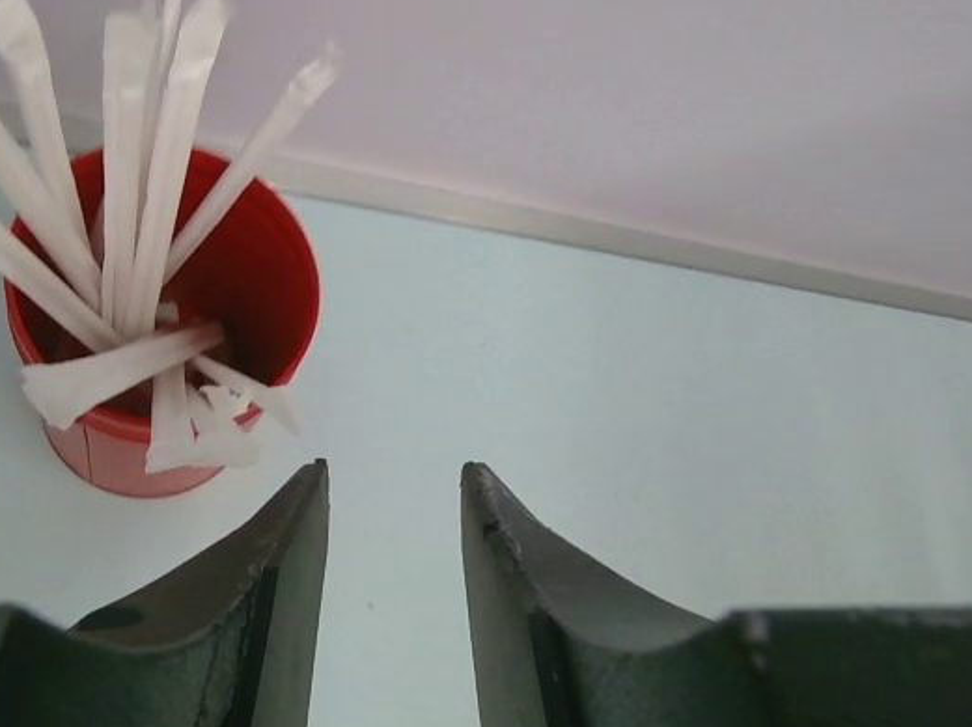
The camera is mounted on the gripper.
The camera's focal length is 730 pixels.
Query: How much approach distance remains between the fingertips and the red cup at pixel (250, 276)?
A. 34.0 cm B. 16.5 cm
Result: B. 16.5 cm
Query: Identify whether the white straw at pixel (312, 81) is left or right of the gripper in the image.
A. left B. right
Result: A. left
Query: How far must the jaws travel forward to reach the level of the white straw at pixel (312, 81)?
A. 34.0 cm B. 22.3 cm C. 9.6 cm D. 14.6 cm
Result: D. 14.6 cm
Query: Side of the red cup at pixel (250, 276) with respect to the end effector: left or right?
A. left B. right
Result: A. left
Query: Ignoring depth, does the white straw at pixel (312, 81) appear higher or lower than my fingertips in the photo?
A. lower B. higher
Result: B. higher
